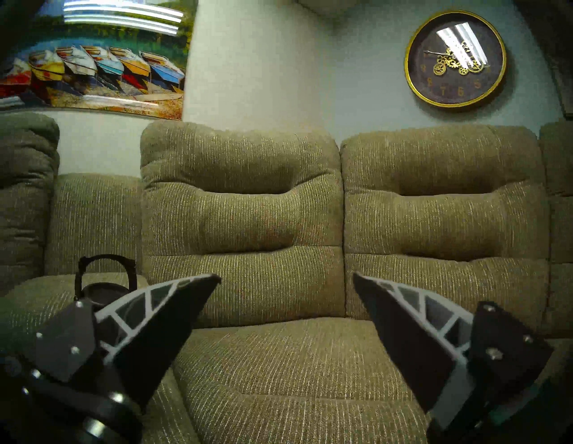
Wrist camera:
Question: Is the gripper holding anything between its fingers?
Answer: No, the fingers are open with nothing between them.

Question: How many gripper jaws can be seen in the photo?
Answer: Two gripper jaws can be seen.

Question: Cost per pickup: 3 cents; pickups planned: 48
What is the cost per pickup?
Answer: 3 cents

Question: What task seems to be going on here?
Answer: It isn't clear what the task is; the open gripper is just facing a couch.

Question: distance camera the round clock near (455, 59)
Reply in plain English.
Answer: 90.7 centimetres from the camera.

